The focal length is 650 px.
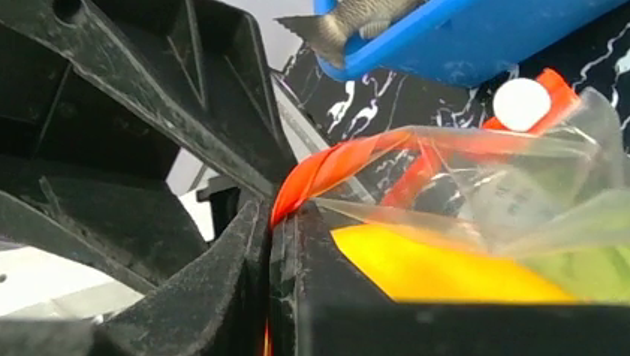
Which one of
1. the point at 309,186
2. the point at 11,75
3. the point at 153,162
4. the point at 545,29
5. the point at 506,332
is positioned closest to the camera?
the point at 506,332

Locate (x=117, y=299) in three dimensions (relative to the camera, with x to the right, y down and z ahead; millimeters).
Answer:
(-137, 84, 455)

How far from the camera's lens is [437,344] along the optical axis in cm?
3.3

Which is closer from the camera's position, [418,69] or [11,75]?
[11,75]

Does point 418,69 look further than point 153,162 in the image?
Yes

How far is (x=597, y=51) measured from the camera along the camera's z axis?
0.427 m

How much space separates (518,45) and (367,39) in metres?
0.104

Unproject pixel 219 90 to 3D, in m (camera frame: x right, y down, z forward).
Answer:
(-0.028, -0.026, 0.191)

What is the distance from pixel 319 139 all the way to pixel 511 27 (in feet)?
0.871

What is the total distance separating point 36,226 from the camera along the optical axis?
0.639 feet

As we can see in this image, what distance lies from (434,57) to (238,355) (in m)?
0.373

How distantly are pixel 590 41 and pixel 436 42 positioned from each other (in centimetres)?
11.0

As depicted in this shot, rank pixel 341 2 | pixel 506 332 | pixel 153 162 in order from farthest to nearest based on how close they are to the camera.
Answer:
1. pixel 341 2
2. pixel 153 162
3. pixel 506 332

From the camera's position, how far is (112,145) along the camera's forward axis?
0.733 feet

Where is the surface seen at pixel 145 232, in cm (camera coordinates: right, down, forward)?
(-5.3, 1.7, 20.6)

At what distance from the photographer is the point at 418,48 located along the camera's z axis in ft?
1.375

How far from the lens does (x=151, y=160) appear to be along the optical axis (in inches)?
9.20

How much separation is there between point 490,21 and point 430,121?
0.454 feet

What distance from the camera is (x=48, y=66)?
0.199 m

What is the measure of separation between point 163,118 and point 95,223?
0.046 metres

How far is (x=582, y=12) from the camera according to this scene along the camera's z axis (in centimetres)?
41.3

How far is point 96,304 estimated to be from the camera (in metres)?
0.454
